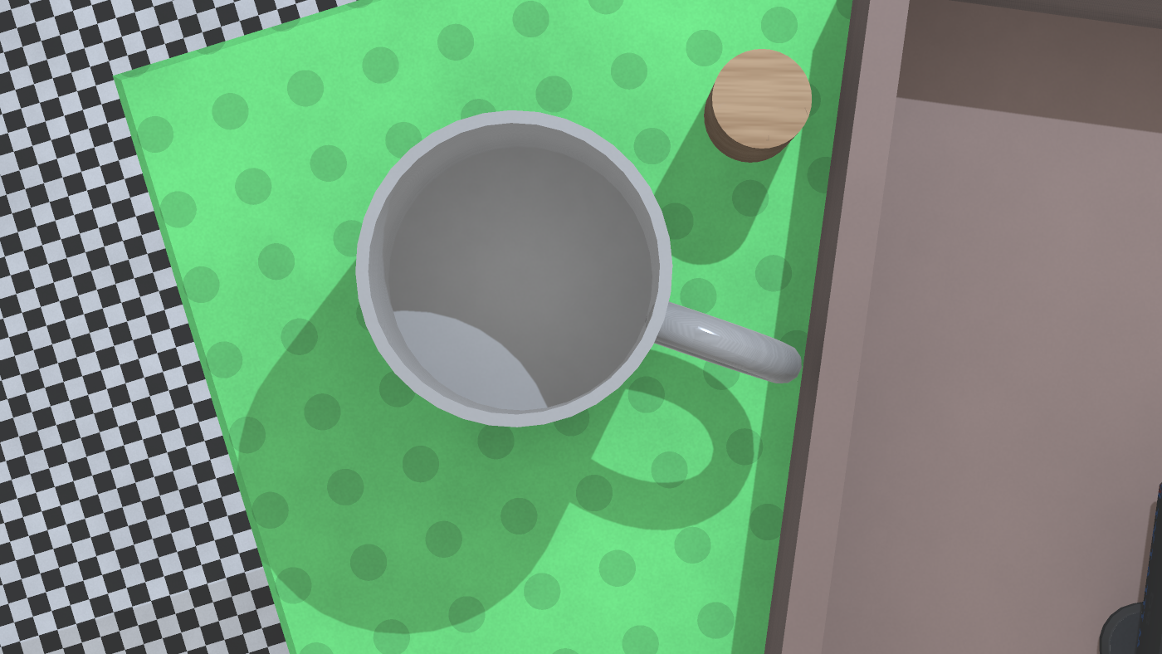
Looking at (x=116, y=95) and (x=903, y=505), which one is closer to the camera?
(x=903, y=505)

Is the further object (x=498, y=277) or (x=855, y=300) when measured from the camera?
(x=498, y=277)

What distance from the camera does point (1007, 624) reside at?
102.0 centimetres

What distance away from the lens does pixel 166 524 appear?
1.782 metres

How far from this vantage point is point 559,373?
3.347ft

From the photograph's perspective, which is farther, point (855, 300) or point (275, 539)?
point (275, 539)

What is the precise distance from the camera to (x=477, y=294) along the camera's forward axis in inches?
40.17

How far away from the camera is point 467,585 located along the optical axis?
1023mm

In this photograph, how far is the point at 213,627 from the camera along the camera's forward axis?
5.844ft

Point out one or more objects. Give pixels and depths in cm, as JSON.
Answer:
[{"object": "cylinder", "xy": [757, 105], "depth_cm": 96.0}]

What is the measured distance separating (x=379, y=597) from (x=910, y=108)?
18.9 centimetres

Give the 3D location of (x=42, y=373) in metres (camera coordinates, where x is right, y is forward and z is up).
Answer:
(-0.245, 1.783, -0.021)

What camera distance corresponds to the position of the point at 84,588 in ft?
5.845

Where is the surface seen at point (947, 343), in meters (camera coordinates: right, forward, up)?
(0.096, 1.021, -0.004)

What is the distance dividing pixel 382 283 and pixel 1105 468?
19.6 centimetres

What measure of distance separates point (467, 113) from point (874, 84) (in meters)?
0.126

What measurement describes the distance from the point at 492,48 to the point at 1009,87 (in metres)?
0.136

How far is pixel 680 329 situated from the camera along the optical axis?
93.5 cm
